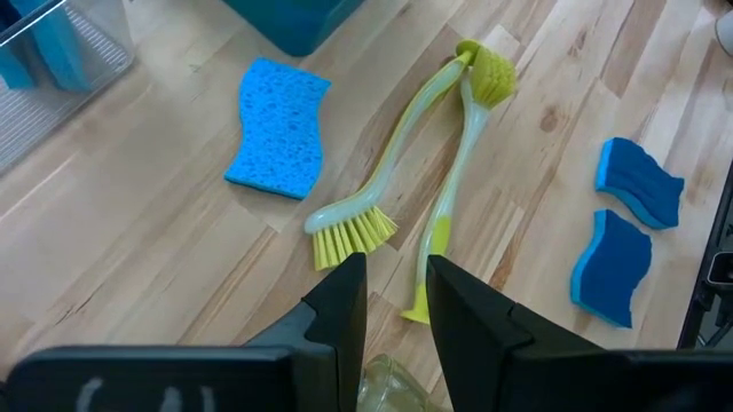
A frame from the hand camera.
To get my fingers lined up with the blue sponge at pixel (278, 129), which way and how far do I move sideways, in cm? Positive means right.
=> -8.2
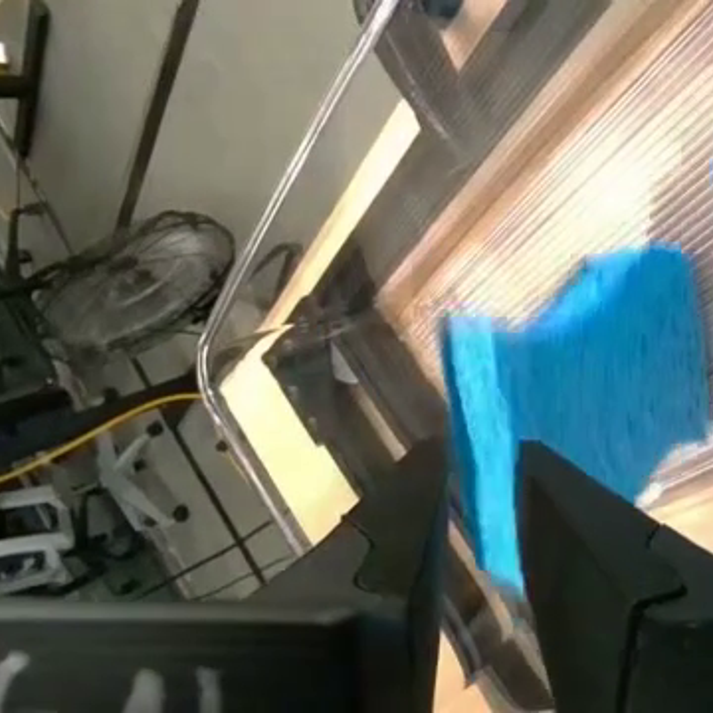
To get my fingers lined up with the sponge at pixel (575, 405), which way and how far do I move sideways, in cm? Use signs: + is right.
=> 2.4
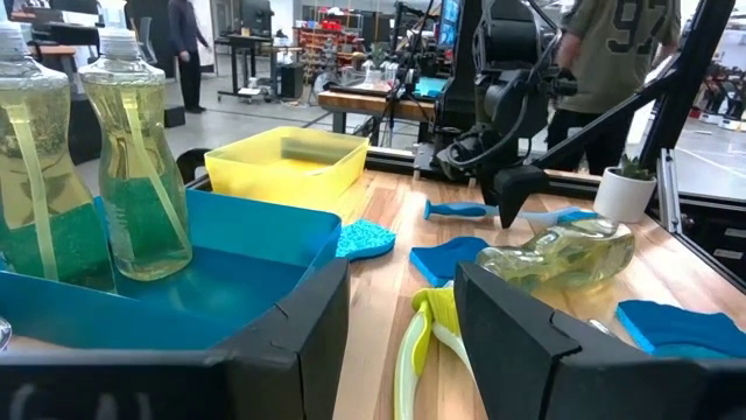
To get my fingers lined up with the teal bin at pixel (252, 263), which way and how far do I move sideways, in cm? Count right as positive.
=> -14.7
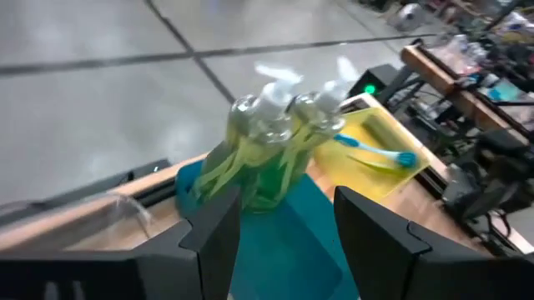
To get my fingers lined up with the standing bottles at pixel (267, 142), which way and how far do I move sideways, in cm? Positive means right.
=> -1.2
